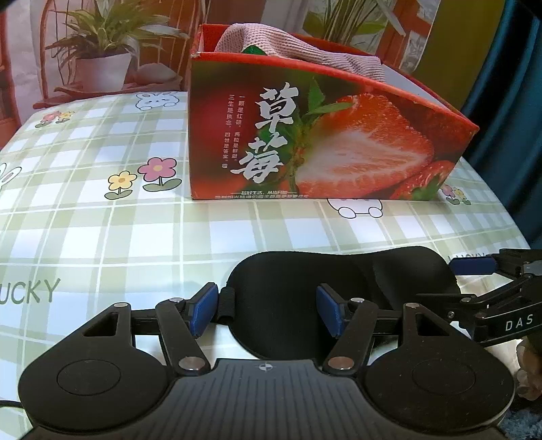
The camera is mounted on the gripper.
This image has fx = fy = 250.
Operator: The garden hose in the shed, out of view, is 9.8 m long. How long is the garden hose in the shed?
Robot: The garden hose is 9.8 m long.
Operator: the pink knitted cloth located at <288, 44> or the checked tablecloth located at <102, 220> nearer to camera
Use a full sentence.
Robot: When the pink knitted cloth located at <288, 44> and the checked tablecloth located at <102, 220> are compared by distance to the camera, the closer is the checked tablecloth.
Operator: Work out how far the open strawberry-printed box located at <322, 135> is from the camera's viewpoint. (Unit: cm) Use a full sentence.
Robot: Measured from the camera, the open strawberry-printed box located at <322, 135> is 19.1 centimeters away.
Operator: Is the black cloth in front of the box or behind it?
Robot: Front
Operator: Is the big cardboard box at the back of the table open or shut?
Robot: Open
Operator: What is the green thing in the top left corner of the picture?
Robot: It is a leafy potted plant.
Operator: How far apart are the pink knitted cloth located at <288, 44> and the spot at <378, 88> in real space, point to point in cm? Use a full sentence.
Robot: The distance from the pink knitted cloth located at <288, 44> to the spot at <378, 88> is 13.2 centimeters.
